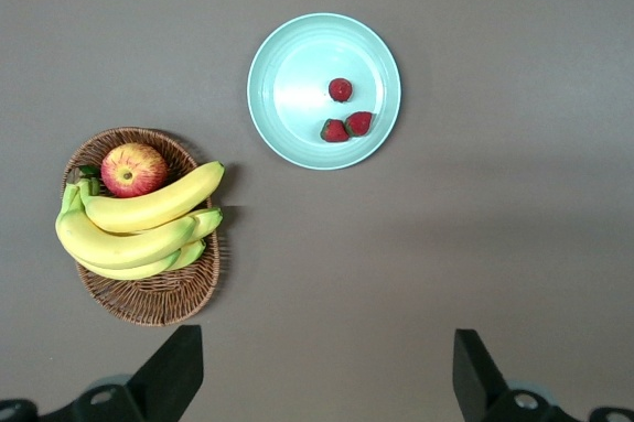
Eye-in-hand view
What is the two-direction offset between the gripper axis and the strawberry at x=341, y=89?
Left 0.010 m and up 0.157 m.
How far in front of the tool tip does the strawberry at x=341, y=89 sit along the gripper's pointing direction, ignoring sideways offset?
About 0.395 m.
